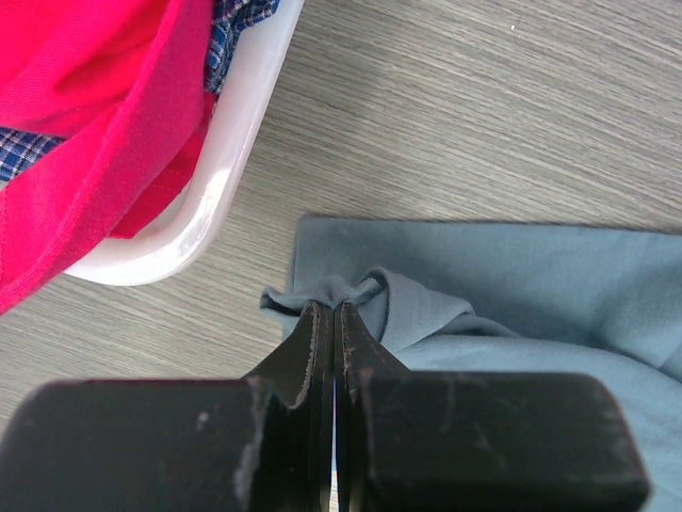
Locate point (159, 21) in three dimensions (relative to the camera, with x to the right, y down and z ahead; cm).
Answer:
(-4.4, -5.6, 9.9)

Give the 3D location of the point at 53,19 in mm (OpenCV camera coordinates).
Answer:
(-65, -54, 93)

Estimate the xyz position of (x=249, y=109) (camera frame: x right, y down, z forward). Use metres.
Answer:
(-0.027, -0.044, 0.123)

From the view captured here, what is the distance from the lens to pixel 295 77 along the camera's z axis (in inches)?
8.54

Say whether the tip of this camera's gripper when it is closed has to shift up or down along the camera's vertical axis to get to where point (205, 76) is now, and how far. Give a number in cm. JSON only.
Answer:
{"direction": "up", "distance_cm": 7.0}

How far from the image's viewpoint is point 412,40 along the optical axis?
0.212 metres

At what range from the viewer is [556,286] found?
0.238 m

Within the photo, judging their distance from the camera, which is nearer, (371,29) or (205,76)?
(205,76)

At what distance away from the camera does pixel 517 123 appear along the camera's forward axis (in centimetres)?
22.0

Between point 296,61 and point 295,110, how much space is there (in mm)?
24

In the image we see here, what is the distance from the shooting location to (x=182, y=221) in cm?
13.0

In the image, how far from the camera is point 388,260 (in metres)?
0.239

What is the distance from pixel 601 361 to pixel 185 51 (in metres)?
0.254

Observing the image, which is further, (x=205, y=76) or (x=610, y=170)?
(x=610, y=170)

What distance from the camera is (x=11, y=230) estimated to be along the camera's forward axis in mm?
108

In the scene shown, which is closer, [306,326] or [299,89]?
[306,326]

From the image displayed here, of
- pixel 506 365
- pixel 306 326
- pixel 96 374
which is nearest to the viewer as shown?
pixel 306 326

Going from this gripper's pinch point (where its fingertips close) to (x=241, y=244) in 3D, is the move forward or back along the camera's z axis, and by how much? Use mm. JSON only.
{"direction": "forward", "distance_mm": 89}

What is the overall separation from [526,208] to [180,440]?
0.233 metres

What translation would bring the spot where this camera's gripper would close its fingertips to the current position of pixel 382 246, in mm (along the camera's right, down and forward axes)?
(26, -25, 87)

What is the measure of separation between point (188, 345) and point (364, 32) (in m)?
0.203

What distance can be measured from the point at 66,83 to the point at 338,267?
0.524 ft

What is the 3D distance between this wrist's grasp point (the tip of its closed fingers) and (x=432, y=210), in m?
0.108

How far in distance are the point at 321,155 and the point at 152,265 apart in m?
0.120

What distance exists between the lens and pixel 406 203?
9.10 inches

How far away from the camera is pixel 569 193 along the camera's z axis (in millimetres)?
228

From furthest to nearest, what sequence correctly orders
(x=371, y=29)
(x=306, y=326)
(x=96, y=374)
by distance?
1. (x=96, y=374)
2. (x=371, y=29)
3. (x=306, y=326)
